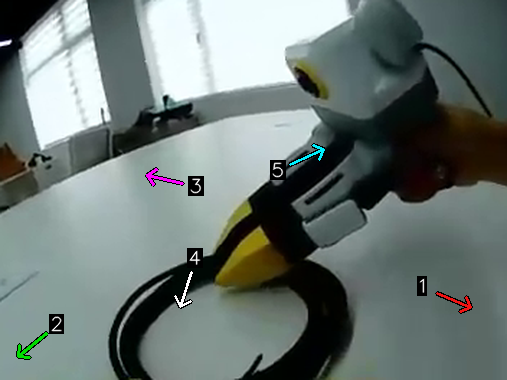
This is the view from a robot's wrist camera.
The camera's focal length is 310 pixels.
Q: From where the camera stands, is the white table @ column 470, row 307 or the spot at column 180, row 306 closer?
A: white table @ column 470, row 307
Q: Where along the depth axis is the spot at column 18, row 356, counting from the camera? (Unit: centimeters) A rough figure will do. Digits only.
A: 15
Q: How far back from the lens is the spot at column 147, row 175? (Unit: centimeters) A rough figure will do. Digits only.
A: 63
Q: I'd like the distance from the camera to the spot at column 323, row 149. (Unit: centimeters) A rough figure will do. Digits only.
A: 21
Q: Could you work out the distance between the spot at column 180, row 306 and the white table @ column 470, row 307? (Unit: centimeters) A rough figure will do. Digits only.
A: 19
